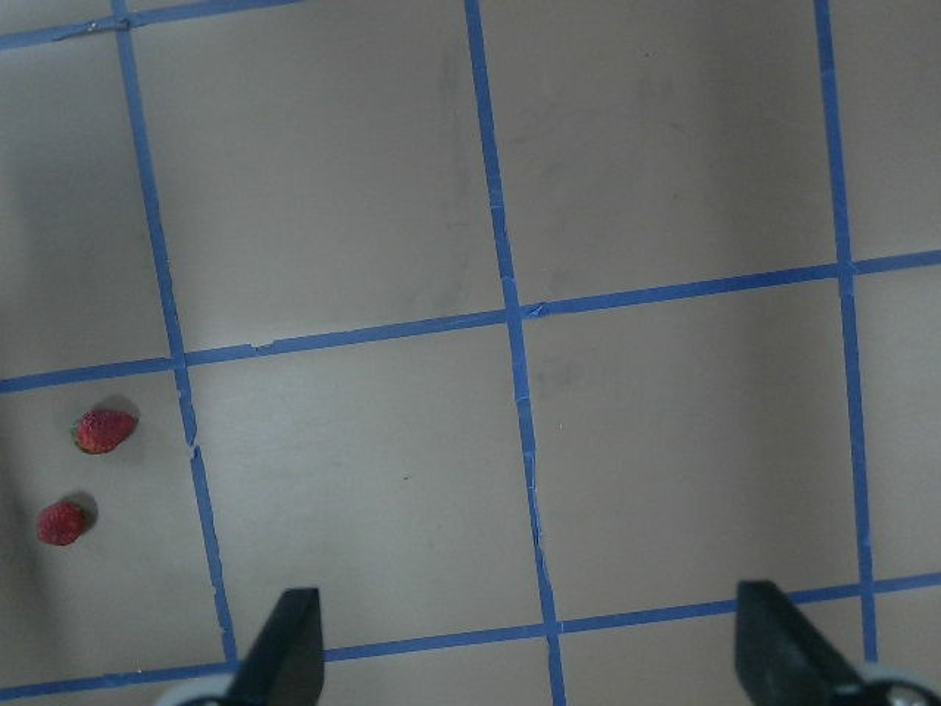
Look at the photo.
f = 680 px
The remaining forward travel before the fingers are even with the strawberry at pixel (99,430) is 307 mm.
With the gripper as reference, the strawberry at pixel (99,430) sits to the left.
